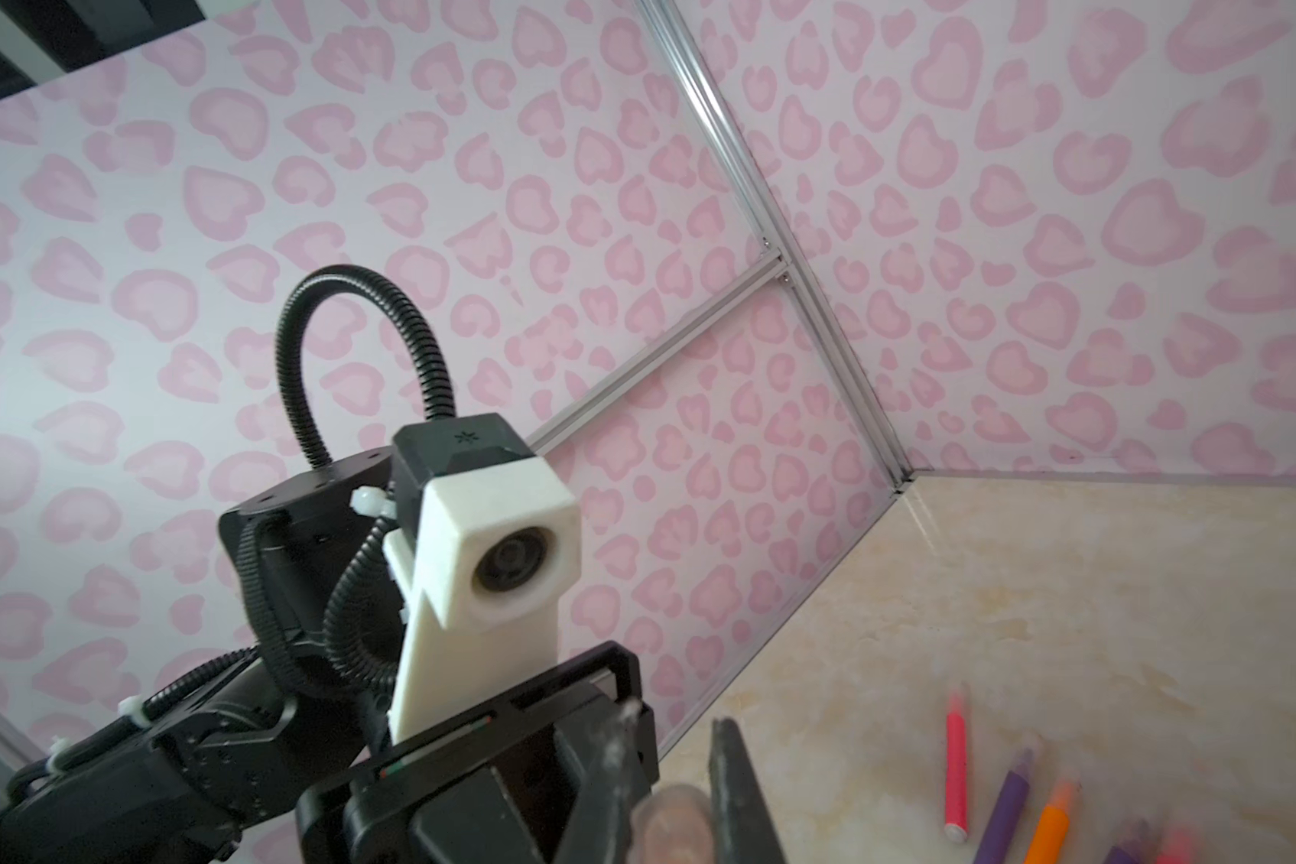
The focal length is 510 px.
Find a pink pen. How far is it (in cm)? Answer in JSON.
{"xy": [956, 763], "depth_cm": 42.3}
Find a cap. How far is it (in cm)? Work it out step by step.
Pixel: (668, 842)
Edge pixels: (630, 850), (714, 850)
Span in pixels = 714 - 630 = 84 px
Actual span ~ 1.1 cm
Depth = focal length * actual span / span in pixels = 510 * 1.1 / 84 = 6.7 cm
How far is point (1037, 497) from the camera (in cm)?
62.7
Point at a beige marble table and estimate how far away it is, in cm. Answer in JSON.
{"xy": [1125, 605], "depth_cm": 45.9}
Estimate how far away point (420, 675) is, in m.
0.14
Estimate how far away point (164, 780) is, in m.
0.21
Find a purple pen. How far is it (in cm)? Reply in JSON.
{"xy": [1002, 826], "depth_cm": 37.0}
